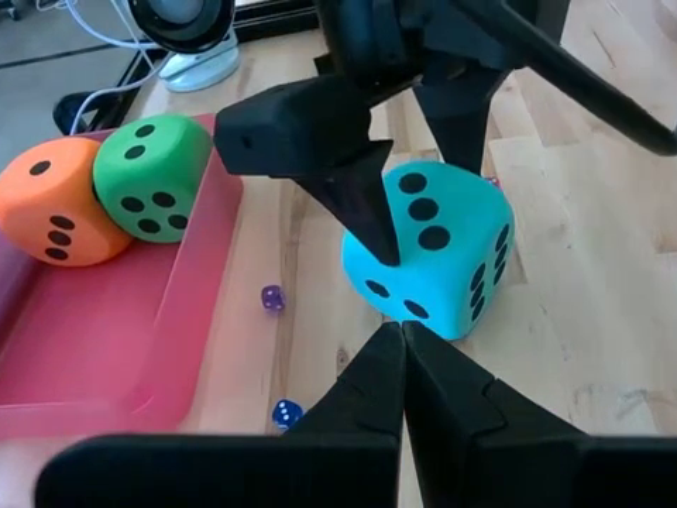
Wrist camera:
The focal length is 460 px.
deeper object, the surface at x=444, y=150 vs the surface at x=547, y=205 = surface at x=547, y=205
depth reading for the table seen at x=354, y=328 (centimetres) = 30.9
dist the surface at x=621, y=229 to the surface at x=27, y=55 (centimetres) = 378.6
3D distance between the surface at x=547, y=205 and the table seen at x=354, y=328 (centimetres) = 17.4
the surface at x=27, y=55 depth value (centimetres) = 308.4
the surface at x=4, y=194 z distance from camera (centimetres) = 35.5
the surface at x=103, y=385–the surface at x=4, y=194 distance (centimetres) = 16.6
